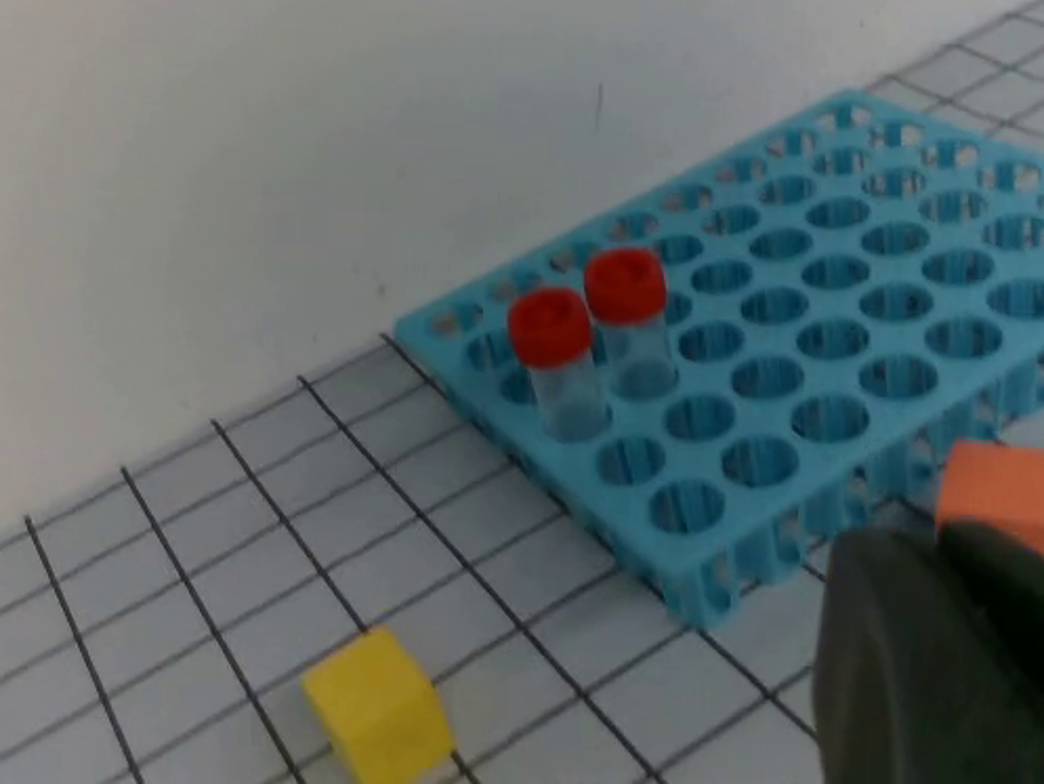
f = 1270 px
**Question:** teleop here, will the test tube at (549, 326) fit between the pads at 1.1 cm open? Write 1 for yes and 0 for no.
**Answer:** 0

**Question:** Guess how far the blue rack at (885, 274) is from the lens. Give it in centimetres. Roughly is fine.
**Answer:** 51 cm.

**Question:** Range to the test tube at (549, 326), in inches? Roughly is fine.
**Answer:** 18 in.

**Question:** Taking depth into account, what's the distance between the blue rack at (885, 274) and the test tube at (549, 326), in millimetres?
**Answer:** 155 mm.

